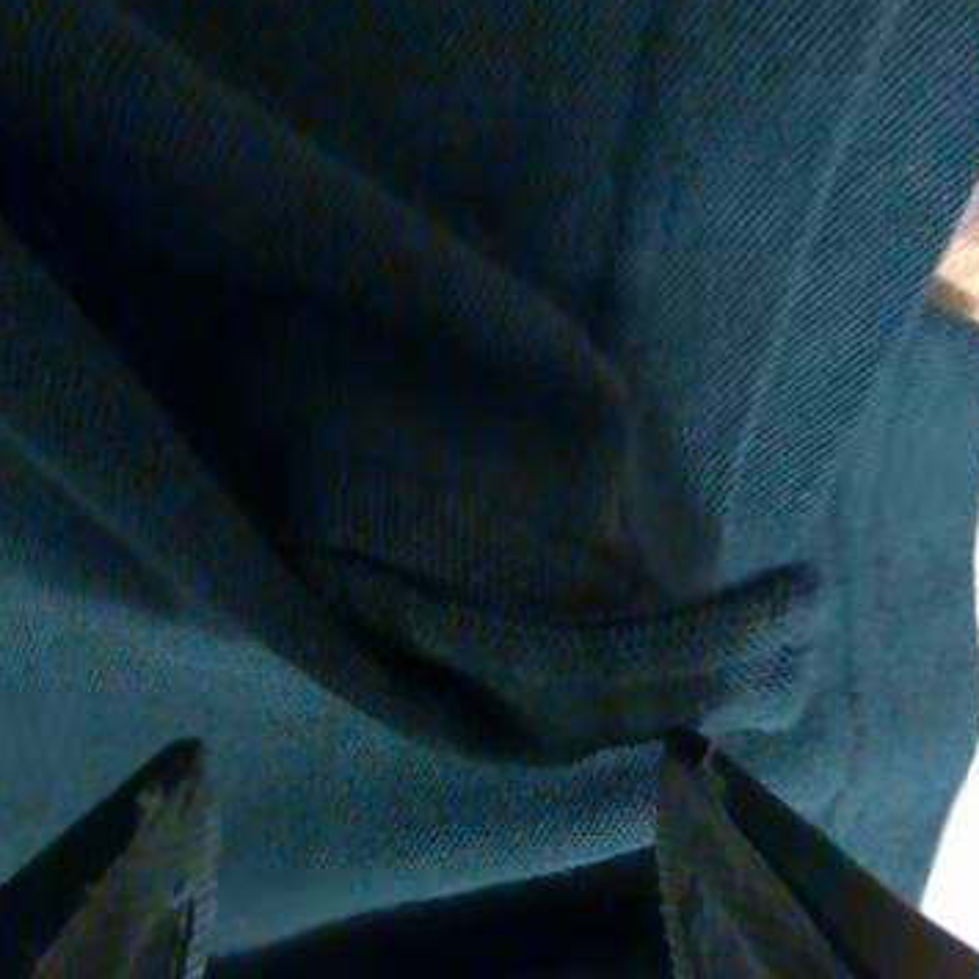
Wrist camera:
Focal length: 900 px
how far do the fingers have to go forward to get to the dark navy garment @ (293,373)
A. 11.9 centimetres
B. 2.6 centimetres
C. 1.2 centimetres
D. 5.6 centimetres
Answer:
B. 2.6 centimetres
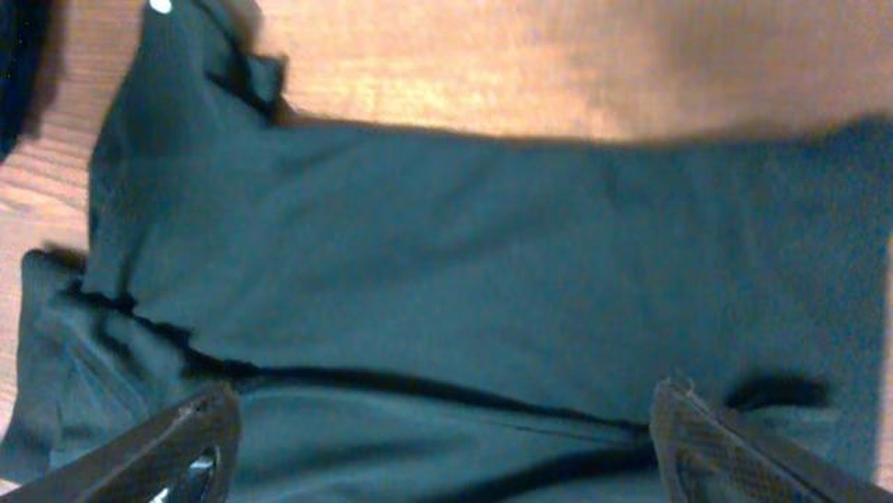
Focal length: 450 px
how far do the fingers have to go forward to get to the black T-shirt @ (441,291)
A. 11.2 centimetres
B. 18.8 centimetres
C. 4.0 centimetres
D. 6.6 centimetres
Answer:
B. 18.8 centimetres
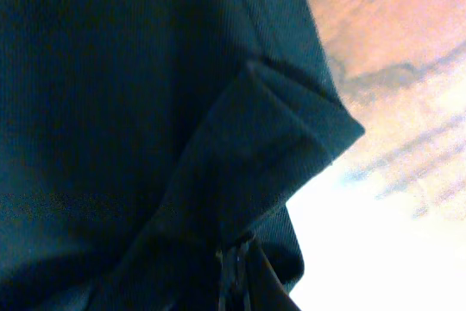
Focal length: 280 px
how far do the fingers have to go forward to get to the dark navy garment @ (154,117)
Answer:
1.7 centimetres
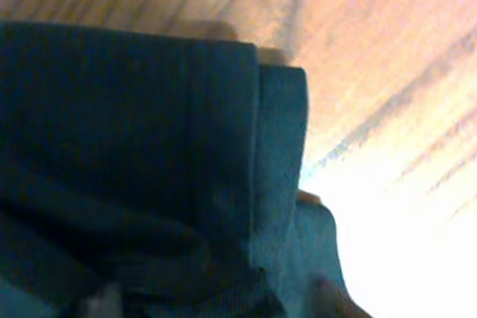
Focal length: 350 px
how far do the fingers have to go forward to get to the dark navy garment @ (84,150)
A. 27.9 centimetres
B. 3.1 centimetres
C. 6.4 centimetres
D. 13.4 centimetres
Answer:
B. 3.1 centimetres
